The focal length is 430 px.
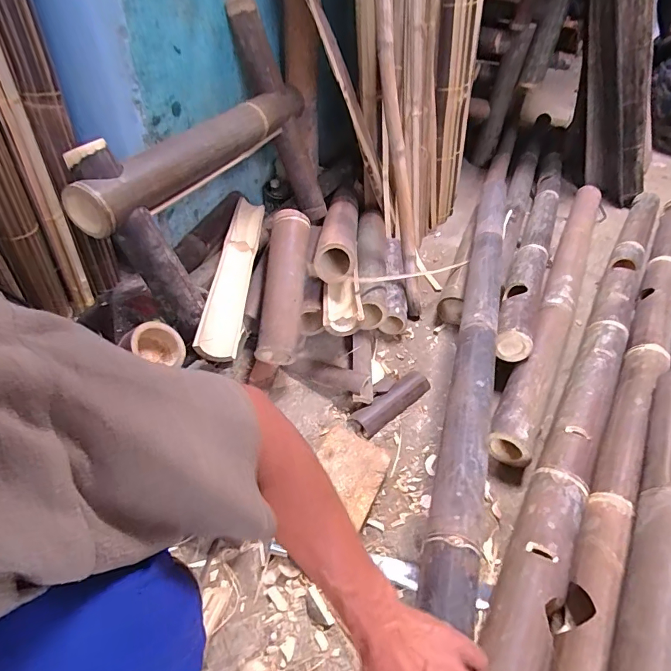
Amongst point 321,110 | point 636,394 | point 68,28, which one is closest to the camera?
point 636,394

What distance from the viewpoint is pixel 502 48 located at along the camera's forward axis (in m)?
1.498

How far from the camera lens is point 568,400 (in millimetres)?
778

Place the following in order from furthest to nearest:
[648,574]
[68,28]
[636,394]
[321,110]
[321,110] > [68,28] > [636,394] > [648,574]

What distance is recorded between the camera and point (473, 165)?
1790mm

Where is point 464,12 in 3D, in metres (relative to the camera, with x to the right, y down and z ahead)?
(0.315, -0.788, 1.044)

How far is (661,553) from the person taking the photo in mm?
517

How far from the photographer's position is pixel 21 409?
0.461ft

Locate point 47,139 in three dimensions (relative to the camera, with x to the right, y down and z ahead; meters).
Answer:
(-0.519, -0.354, 0.771)

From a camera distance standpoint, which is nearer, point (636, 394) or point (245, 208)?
point (636, 394)

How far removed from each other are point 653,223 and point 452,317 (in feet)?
2.613

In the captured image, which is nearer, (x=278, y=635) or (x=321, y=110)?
(x=278, y=635)

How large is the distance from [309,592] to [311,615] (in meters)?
0.027

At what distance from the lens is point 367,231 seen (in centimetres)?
111.2

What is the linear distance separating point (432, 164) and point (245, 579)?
42.30 inches

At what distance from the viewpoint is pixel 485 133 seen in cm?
168.6

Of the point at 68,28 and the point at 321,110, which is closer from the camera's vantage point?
the point at 68,28

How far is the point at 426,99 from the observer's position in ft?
3.464

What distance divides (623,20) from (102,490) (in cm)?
166.5

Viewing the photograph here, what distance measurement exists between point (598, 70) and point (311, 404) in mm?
1394

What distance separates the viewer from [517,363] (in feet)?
2.821

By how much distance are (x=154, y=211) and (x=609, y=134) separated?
1.467m

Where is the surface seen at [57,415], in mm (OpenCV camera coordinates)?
(-99, 28, 153)
